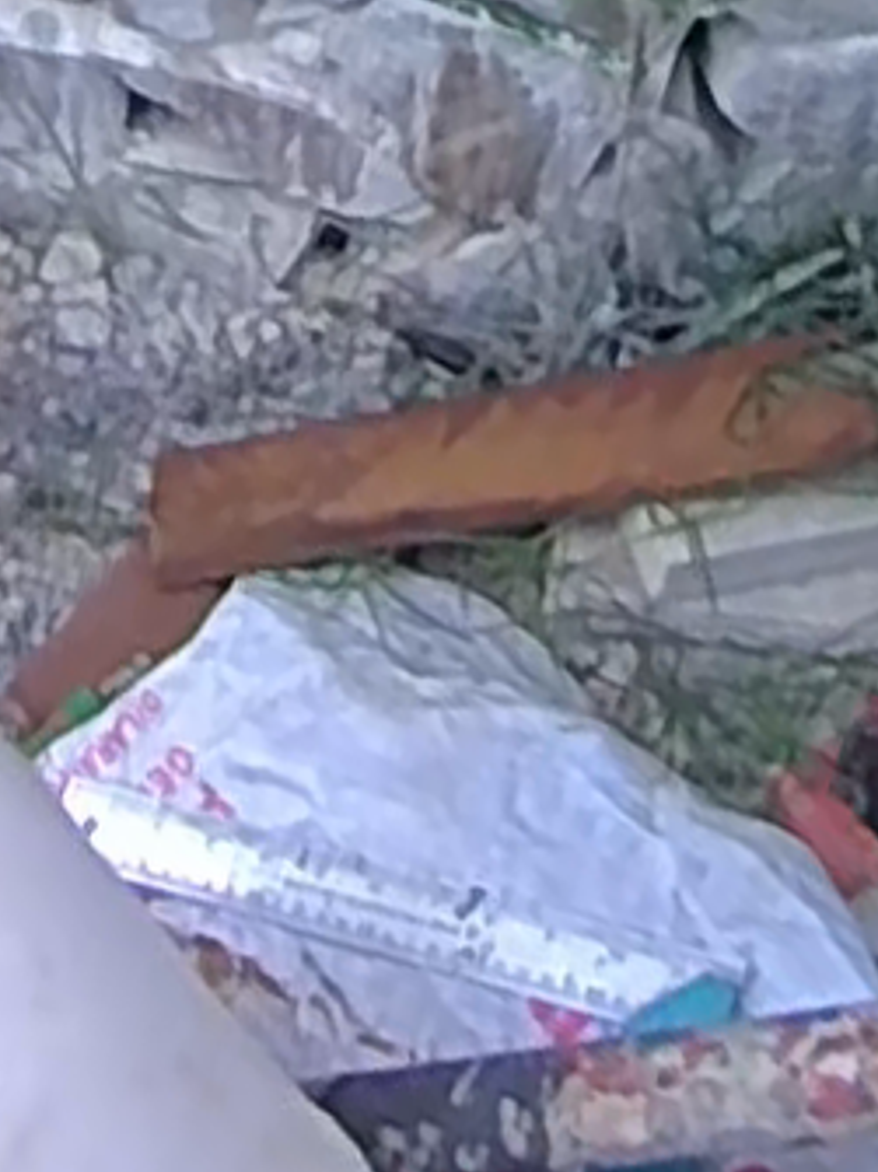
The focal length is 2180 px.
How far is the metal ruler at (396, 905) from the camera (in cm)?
90.7
